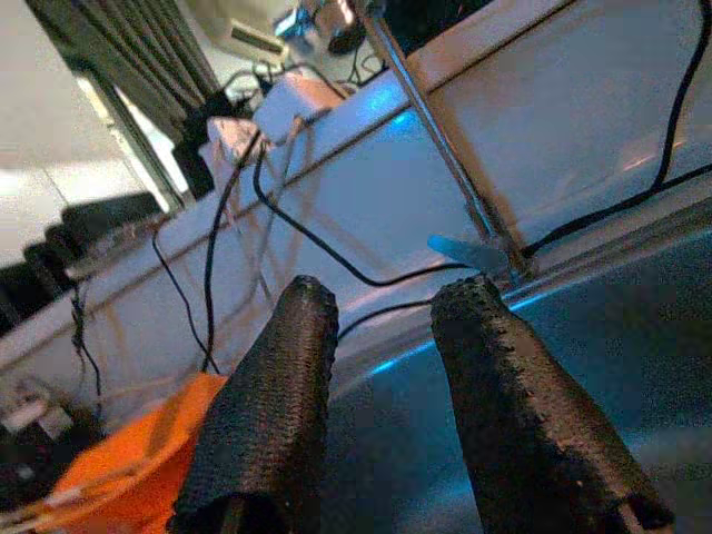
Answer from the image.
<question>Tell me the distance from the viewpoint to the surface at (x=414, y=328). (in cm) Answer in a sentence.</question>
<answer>It's roughly 45 centimeters from the lens.</answer>
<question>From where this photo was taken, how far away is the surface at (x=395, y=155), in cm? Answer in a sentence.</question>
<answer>I'd say 44 centimeters.</answer>
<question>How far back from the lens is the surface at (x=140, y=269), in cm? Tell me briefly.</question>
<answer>Approximately 56 centimeters.</answer>
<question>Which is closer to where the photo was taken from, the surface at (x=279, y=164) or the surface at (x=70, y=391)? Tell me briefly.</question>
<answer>Looks like the surface at (x=279, y=164).</answer>
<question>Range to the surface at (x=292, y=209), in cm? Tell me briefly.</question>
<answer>49 centimeters or so.</answer>
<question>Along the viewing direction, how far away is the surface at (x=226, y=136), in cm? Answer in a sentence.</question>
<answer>It's 50 centimeters away.</answer>
